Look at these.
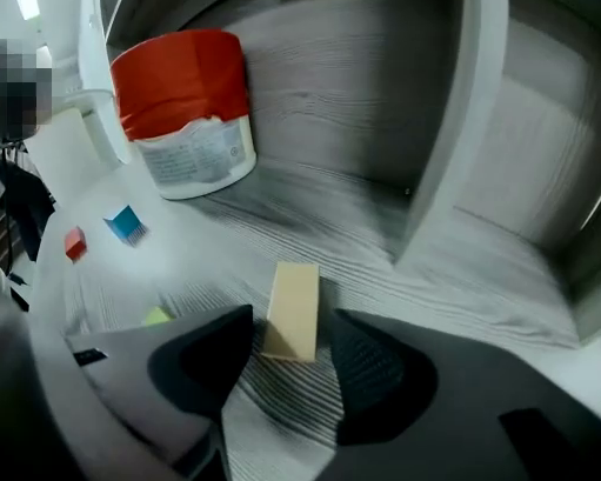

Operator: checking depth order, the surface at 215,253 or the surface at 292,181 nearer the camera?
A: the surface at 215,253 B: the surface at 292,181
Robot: A: the surface at 215,253
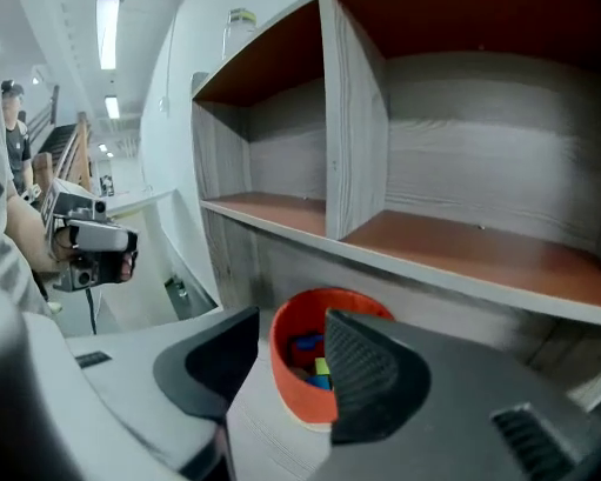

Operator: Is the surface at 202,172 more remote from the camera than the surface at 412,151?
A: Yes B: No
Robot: A: Yes
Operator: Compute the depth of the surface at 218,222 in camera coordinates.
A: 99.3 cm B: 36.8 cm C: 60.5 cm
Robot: B: 36.8 cm
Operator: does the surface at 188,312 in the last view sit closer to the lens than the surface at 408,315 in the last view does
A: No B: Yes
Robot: A: No
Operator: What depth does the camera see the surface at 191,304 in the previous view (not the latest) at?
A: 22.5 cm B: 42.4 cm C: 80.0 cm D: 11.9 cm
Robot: D: 11.9 cm
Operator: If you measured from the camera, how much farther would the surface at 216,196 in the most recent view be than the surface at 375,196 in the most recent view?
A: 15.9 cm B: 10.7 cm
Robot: A: 15.9 cm
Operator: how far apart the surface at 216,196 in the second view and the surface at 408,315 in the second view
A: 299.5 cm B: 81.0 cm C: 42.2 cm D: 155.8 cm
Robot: C: 42.2 cm
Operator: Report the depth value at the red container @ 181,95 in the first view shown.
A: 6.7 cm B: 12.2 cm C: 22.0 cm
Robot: B: 12.2 cm
